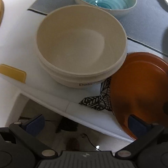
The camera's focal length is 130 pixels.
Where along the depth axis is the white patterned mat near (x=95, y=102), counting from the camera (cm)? 18.3
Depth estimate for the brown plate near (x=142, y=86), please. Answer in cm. 19.6
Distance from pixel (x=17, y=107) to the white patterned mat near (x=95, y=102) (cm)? 12.4
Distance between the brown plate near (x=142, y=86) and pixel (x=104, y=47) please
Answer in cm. 8.9
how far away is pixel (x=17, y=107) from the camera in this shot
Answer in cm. 18.5
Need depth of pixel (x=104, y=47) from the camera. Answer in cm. 19.4
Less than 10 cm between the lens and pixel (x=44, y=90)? No
